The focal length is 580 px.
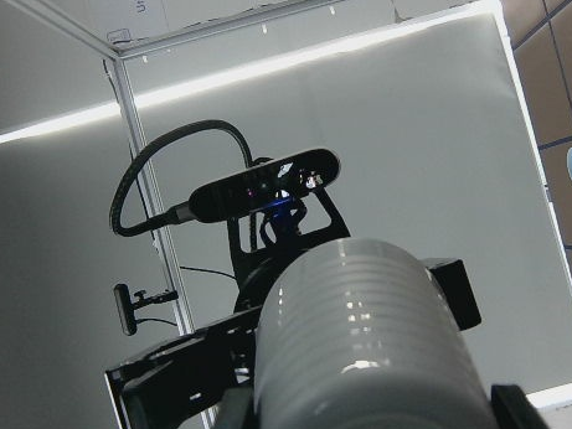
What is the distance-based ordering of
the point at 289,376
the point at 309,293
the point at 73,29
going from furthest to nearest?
1. the point at 73,29
2. the point at 309,293
3. the point at 289,376

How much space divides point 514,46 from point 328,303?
1317 millimetres

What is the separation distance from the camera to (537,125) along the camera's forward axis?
1.287 meters

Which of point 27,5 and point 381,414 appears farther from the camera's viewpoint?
point 27,5

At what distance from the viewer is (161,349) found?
30.6cm

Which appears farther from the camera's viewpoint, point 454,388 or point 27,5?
point 27,5

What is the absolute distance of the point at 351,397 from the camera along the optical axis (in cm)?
12.0

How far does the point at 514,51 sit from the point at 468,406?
134.9 centimetres

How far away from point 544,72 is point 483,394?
1199 millimetres

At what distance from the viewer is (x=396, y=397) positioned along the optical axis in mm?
118

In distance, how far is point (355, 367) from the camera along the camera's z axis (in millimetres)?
125

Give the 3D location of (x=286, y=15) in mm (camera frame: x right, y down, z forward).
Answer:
(0, -485, 1404)

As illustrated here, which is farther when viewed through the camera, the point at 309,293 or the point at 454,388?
the point at 309,293

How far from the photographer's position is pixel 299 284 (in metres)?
0.177

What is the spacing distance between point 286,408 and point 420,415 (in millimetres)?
30

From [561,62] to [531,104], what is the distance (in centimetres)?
21.8

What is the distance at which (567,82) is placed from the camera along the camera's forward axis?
3.524 ft

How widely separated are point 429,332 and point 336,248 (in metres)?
0.052

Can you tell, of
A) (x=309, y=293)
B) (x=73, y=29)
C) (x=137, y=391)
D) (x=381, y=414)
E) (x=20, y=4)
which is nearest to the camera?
(x=381, y=414)

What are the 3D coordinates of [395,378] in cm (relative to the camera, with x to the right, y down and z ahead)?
(2.3, 3.5, 12.0)

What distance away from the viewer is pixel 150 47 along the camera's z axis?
1447 millimetres

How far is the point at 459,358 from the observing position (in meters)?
0.136

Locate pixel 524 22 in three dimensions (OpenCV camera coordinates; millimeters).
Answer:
(513, -414, 1205)
